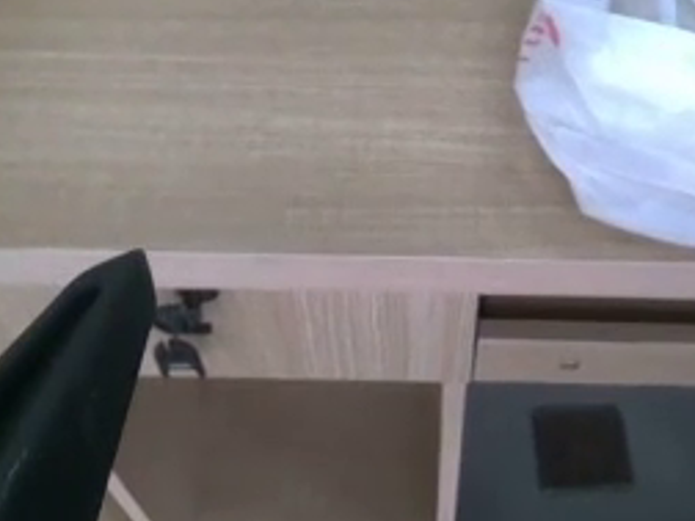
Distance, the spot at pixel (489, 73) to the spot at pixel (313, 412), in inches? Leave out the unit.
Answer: 24.8
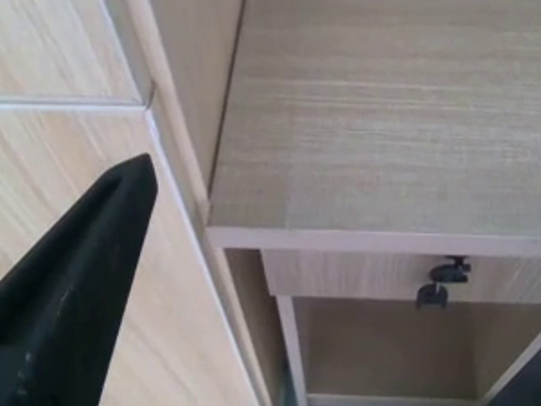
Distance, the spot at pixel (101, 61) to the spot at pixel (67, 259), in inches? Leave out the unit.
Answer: 7.7
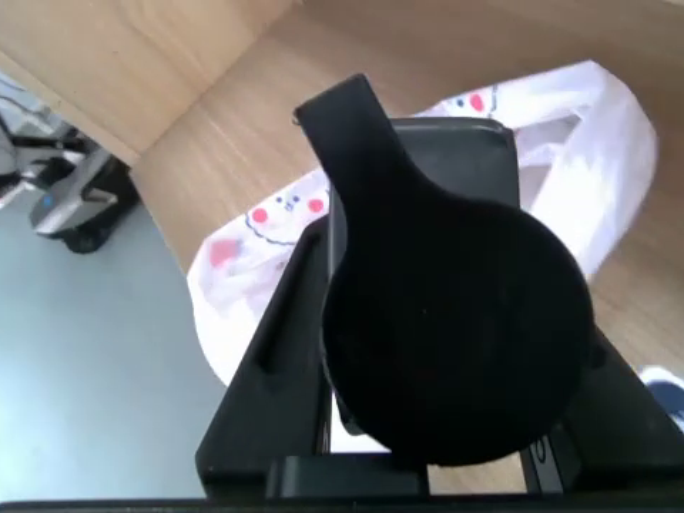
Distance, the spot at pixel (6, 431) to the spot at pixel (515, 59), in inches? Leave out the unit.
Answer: 81.9
